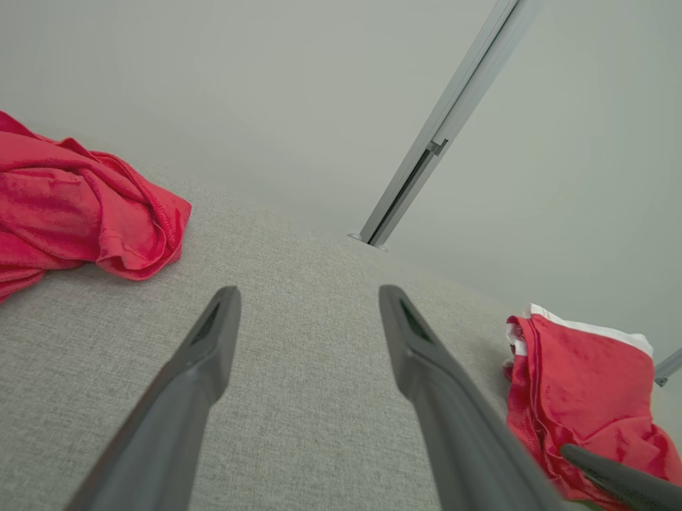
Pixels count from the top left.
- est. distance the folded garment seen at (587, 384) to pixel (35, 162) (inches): 16.5
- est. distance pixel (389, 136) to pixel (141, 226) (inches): 22.5
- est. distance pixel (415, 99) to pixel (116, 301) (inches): 25.0
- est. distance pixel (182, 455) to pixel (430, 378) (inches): 2.0
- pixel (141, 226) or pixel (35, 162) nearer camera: pixel (35, 162)
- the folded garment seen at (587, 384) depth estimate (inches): 11.5
